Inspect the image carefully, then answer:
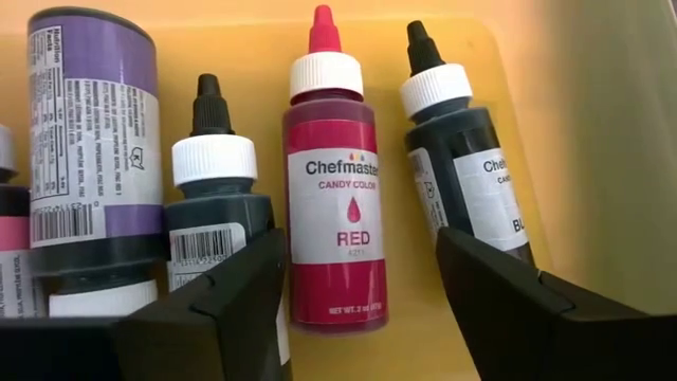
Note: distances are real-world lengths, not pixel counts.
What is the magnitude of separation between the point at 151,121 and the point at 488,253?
10.5cm

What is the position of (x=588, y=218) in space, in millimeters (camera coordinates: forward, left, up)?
(162, -119, -14)

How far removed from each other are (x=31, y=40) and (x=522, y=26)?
193 millimetres

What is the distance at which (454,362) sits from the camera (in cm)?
14.3

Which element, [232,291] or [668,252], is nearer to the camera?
[232,291]

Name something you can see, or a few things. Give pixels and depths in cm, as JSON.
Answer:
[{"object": "purple-labelled canister", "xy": [90, 138], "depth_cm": 10.0}]

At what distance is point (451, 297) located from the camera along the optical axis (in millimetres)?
98

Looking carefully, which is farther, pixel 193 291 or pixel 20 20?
pixel 20 20

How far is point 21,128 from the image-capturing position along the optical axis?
0.412 feet

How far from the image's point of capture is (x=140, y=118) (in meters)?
0.105

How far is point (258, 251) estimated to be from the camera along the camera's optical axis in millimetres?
87

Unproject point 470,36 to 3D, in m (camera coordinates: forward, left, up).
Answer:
(0.165, -0.064, 0.074)

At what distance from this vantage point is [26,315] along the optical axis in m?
0.092

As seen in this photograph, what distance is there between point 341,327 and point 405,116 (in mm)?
96

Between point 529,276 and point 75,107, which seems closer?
point 529,276

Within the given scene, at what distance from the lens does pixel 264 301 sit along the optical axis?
8.3cm

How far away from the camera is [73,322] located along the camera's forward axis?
0.034 m

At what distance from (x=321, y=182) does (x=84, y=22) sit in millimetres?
84
